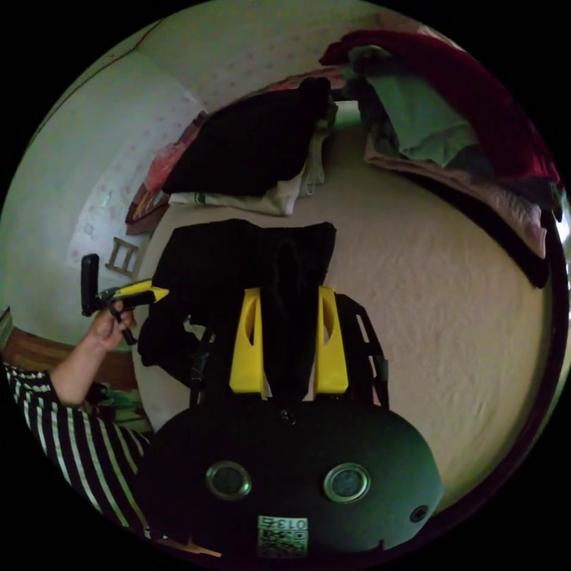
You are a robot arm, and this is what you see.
- depth reading for the point at (370, 279) (millimeters): 218
- camera depth of the point at (395, 300) (millimeters): 198
- depth to the point at (389, 219) (millimeters): 222
- the point at (374, 286) camera range (millimeters): 214
- the point at (389, 254) observed depth (millimeters): 214
